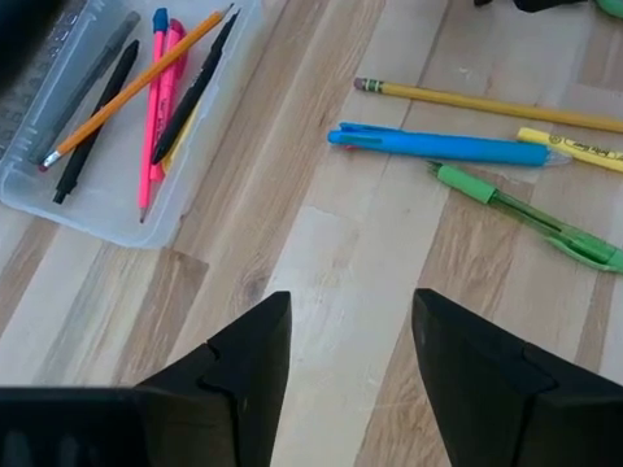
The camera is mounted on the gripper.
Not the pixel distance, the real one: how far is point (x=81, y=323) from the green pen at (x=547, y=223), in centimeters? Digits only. 30.9
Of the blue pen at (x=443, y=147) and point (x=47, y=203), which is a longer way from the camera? point (x=47, y=203)
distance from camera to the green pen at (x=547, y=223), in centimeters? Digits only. 23.9
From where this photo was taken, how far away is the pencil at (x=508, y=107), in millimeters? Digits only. 264
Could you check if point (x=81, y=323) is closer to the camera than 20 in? Yes
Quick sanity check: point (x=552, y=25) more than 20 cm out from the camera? Yes
